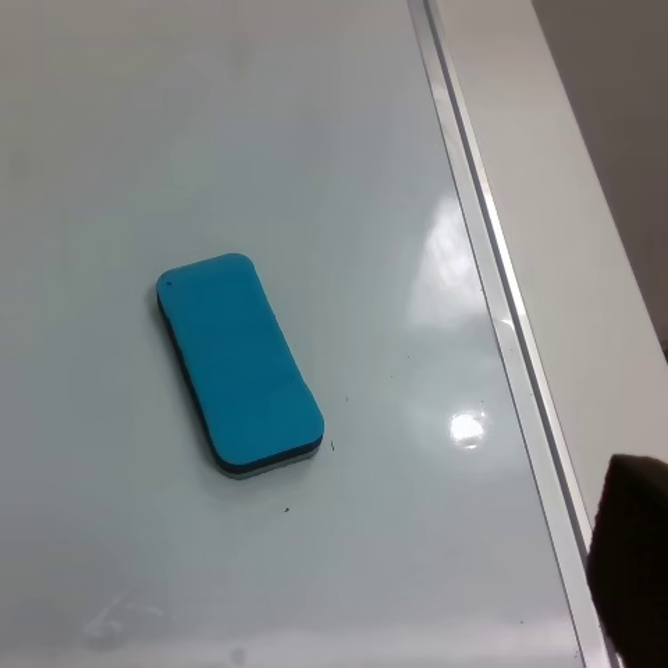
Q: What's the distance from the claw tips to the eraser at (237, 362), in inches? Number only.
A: 10.5
